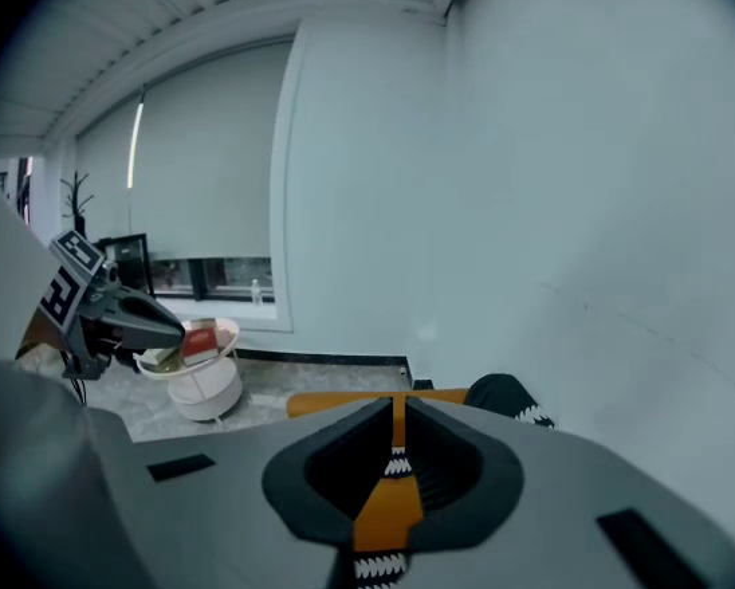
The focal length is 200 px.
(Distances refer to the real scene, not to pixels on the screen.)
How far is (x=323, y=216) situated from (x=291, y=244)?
255mm

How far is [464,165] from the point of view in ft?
2.56

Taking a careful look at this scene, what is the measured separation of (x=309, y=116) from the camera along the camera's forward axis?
92.3 cm

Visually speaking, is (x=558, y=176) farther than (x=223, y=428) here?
No

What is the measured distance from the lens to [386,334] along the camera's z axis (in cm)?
132.8

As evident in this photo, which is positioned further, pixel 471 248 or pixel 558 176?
pixel 471 248

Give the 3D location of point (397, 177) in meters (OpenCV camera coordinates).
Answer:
(0.151, -0.636, 1.004)

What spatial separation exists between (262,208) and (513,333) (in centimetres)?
147.8

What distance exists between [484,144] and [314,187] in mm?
874

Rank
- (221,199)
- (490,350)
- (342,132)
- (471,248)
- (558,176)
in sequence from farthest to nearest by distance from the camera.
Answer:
(221,199), (342,132), (471,248), (490,350), (558,176)

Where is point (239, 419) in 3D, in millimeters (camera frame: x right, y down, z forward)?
(-725, 677, 943)

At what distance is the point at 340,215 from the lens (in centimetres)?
109.9

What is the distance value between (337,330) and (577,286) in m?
1.25

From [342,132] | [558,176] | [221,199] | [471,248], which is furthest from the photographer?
[221,199]

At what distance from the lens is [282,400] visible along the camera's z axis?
1110mm

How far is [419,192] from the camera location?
1.02m

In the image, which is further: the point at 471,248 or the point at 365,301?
the point at 365,301

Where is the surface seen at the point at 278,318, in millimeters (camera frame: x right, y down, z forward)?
(-604, 161, 1332)

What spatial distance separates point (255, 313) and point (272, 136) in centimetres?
116.6

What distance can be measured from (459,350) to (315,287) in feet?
2.91

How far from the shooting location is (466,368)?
73.1cm

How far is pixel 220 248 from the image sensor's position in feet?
4.35

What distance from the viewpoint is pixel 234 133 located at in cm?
104.5
